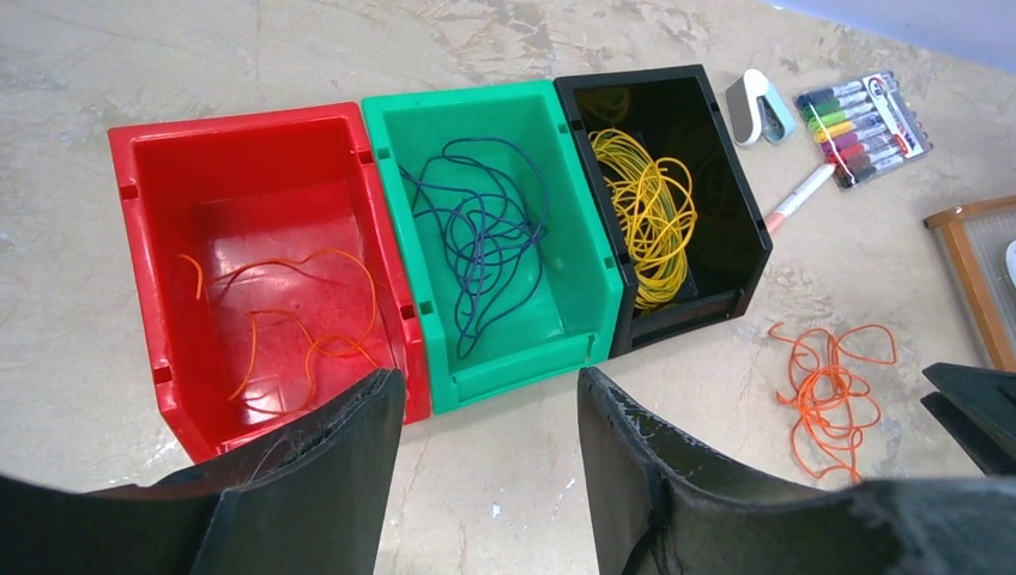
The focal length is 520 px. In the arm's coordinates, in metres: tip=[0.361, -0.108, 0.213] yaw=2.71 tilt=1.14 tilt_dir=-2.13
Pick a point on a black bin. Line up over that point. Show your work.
Black bin: at (658, 104)
Where the gripper would land: (421, 412)
Error right in the image ≈ 0.161 m
Error up in the image ≈ 0.229 m
Image right, in the arm's axes = (cos(yaw), sin(yaw)) = (cos(2.71), sin(2.71)) = (-0.908, 0.418)
Image up, in the arm's axes = (-sin(yaw), cos(yaw)) = (-0.418, -0.908)
Move = error right · image right + error up · image up = 0.161 · (-0.908, 0.418) + 0.229 · (-0.418, -0.908) = (-0.242, -0.141) m
Goal = tip + move = (0.361, -0.108) + (-0.242, -0.141) = (0.119, -0.249) m
Length of the move = √((-0.242)² + (-0.141)²) = 0.280 m
Lined up already (within 0.02 m)? 0.280 ≥ 0.02, so no
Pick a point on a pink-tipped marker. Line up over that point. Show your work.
Pink-tipped marker: at (805, 191)
Where the gripper would land: (421, 412)
Error right in the image ≈ 0.335 m
Error up in the image ≈ 0.205 m
Image right, in the arm's axes = (cos(yaw), sin(yaw)) = (cos(2.71), sin(2.71)) = (-0.908, 0.418)
Image up, in the arm's axes = (-sin(yaw), cos(yaw)) = (-0.418, -0.908)
Move = error right · image right + error up · image up = 0.335 · (-0.908, 0.418) + 0.205 · (-0.418, -0.908) = (-0.390, -0.046) m
Goal = tip + move = (0.361, -0.108) + (-0.390, -0.046) = (-0.029, -0.154) m
Length of the move = √((-0.390)² + (-0.046)²) = 0.393 m
Lined up already (within 0.02 m)? 0.393 ≥ 0.02, so no
